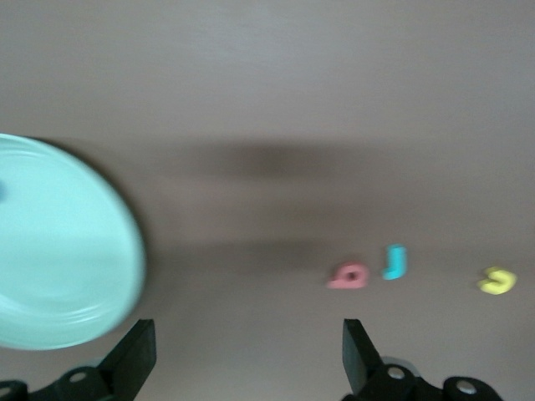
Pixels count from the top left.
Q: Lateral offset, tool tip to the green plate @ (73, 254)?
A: 168 millimeters left.
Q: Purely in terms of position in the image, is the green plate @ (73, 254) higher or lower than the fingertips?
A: In the image, the green plate @ (73, 254) appears higher than the fingertips.
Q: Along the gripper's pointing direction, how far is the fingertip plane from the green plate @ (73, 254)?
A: The green plate @ (73, 254) is 127 millimeters ahead.
